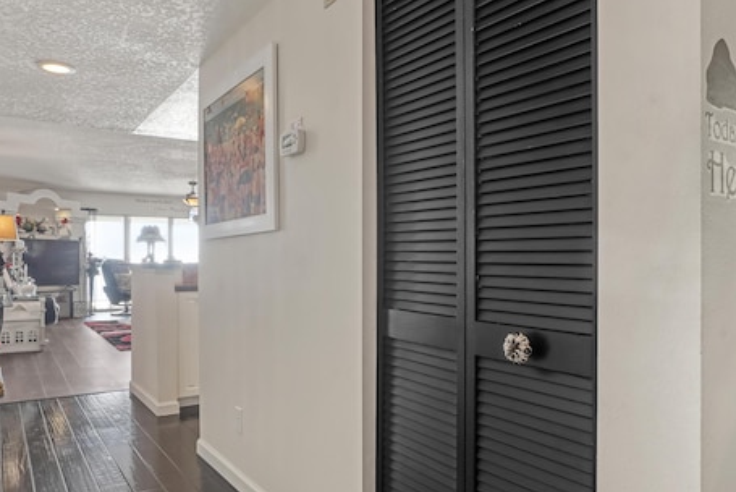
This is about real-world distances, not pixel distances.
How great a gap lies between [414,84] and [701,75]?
0.87m

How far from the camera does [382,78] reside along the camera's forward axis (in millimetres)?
1869

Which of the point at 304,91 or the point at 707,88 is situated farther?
the point at 304,91

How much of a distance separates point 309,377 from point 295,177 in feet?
2.58

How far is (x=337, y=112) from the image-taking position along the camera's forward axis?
2027 mm

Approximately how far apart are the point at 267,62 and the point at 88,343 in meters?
6.12

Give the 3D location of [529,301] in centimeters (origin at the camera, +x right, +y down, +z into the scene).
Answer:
(38, 13, 136)

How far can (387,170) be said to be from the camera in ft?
6.10

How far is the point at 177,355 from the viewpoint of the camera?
4139 millimetres

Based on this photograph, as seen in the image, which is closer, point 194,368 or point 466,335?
point 466,335

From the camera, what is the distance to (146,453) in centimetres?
321

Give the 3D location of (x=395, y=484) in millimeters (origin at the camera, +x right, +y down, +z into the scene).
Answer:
(85, 750, 1807)

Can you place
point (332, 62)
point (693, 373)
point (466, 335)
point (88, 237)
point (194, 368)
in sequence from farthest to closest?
point (88, 237), point (194, 368), point (332, 62), point (466, 335), point (693, 373)

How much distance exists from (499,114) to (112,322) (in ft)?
31.1

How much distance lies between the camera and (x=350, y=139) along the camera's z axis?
1.96m

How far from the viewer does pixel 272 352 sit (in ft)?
8.04

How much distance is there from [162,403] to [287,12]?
289cm

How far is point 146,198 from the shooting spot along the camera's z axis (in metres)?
12.2

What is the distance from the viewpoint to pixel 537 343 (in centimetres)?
132

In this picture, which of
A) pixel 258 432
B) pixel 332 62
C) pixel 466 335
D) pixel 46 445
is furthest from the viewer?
pixel 46 445

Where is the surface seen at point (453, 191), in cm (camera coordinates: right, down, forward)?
(23, -15, 159)

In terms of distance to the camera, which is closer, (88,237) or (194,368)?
(194,368)

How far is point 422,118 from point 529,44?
428 millimetres
